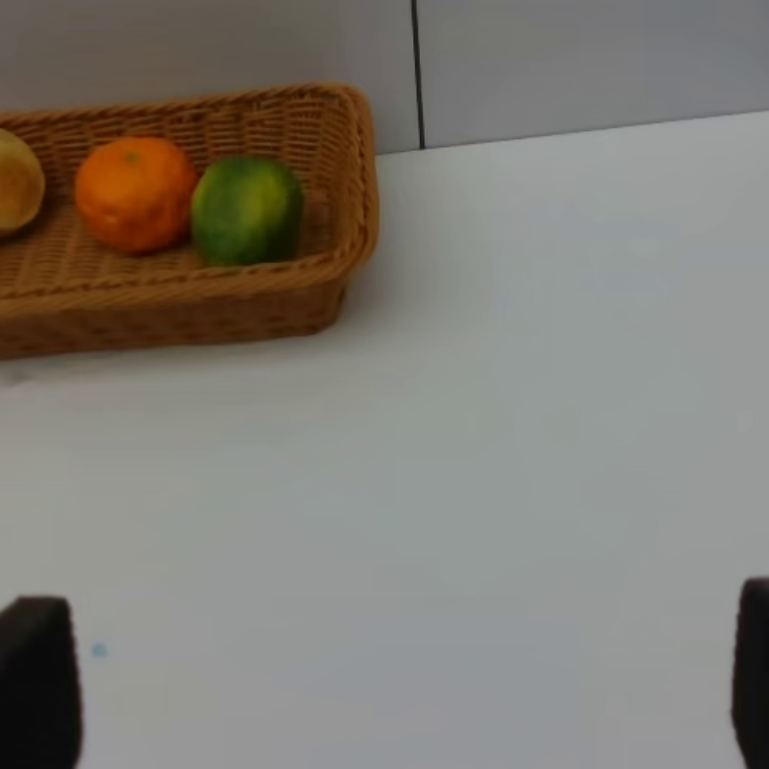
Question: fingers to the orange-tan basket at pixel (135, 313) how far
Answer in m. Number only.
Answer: 0.431

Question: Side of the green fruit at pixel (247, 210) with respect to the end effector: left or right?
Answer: left

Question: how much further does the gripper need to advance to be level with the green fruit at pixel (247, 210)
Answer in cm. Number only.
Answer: 43.6

